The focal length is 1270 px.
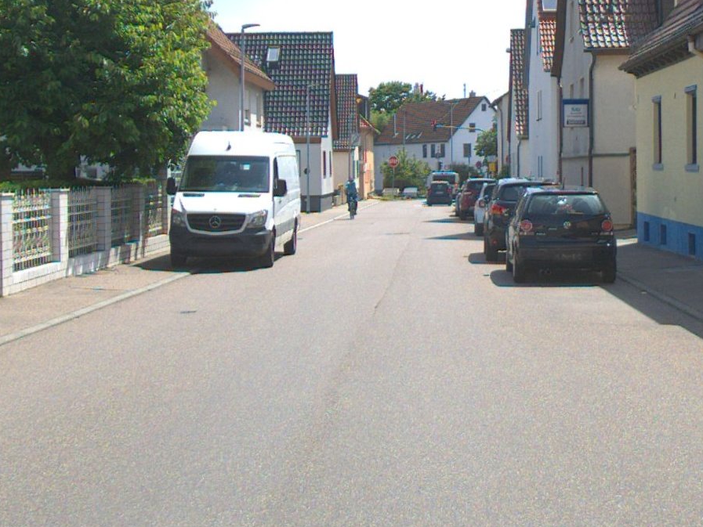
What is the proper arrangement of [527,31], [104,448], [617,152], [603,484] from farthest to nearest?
[527,31] > [617,152] > [104,448] > [603,484]

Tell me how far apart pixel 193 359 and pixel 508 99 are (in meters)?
63.2

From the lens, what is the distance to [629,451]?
7.24 meters

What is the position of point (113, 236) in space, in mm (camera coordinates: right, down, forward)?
(-4620, -523, 25021)

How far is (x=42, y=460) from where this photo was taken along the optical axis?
7.39 meters

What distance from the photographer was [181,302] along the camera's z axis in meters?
17.5

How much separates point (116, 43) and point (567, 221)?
9012 mm

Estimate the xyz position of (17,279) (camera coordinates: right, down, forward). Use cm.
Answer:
(-484, 21, 1882)

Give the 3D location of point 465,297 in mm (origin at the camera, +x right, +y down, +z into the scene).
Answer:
(1526, 438, 16992)

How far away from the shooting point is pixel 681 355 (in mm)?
11192

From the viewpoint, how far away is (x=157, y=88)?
920 inches

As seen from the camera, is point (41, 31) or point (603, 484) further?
point (41, 31)

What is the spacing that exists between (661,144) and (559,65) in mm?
18777

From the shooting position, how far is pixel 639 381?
9785 millimetres

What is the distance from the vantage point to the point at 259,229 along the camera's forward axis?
78.9 feet

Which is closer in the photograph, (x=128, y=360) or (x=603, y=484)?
(x=603, y=484)

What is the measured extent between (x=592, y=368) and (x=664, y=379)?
2.75ft

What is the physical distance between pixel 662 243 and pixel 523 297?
10.0 meters

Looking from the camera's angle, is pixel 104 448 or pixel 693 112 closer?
pixel 104 448

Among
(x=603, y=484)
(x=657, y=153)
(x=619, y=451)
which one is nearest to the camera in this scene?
(x=603, y=484)

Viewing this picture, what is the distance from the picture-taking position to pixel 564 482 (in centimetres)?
651

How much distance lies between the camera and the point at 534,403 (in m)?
8.87

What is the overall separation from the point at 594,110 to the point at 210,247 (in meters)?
15.8
